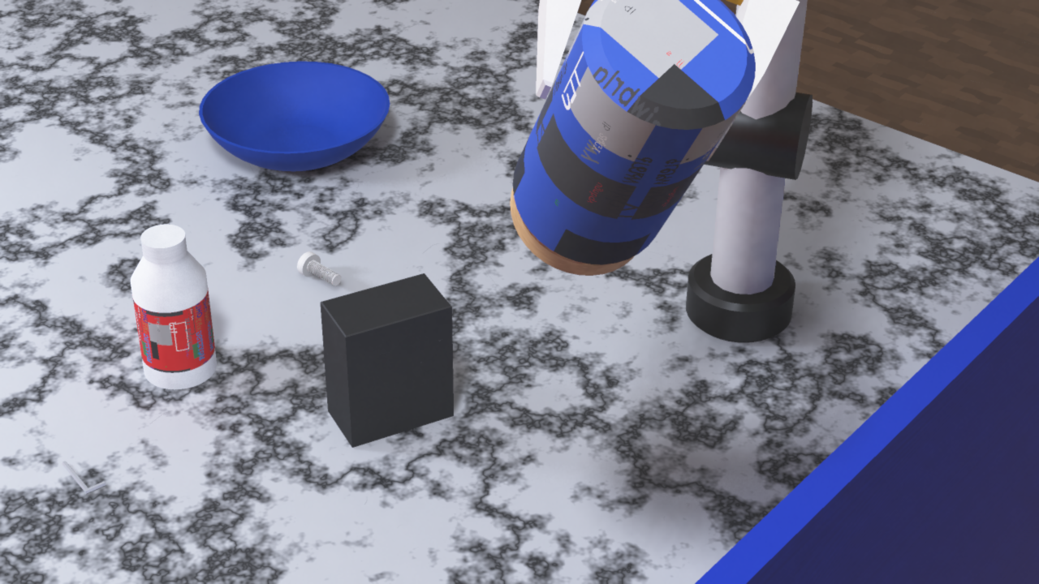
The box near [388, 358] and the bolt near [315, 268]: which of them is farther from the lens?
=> bolt
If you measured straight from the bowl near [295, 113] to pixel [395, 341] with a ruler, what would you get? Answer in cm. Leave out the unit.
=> 45.6
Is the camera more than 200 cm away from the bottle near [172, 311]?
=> No.
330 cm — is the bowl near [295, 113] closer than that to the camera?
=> Yes.
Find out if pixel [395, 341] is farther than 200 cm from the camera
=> No.
